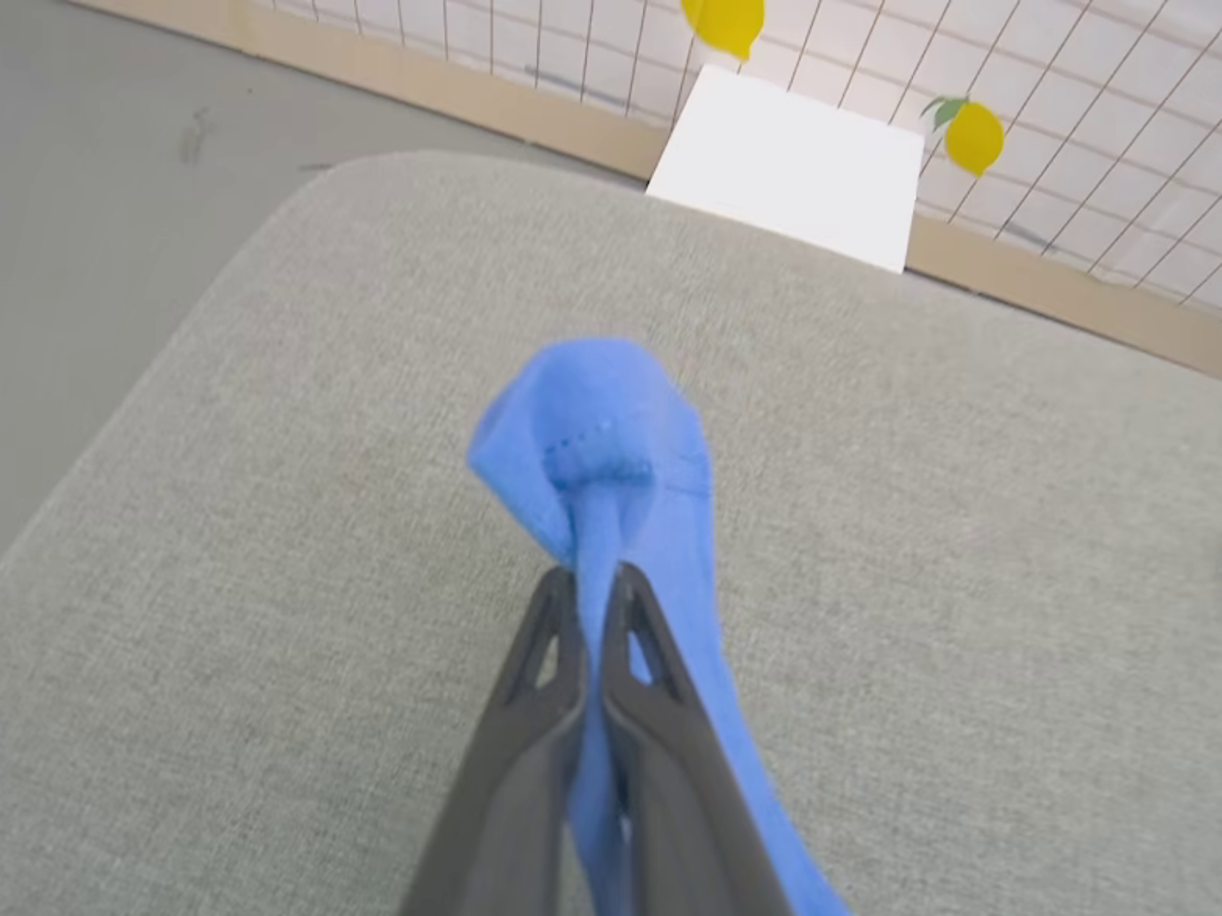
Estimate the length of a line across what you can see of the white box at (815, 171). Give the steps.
Actual size: about 21.9 cm
Edge pixels: (674, 127), (915, 203)
Size in pixels = sqrt((915 - 674)^2 + (203 - 127)^2) = 253 px
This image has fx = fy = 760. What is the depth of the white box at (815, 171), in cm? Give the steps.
Distance from the camera = focal length * actual size / size in pixels = 760 * 21.9 / 253 = 65.8 cm
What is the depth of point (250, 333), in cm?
26.7
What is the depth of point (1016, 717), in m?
0.206
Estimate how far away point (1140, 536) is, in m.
0.240
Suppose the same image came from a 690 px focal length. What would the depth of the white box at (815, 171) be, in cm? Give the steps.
Distance from the camera = focal length * actual size / size in pixels = 690 * 21.9 / 253 = 59.7 cm
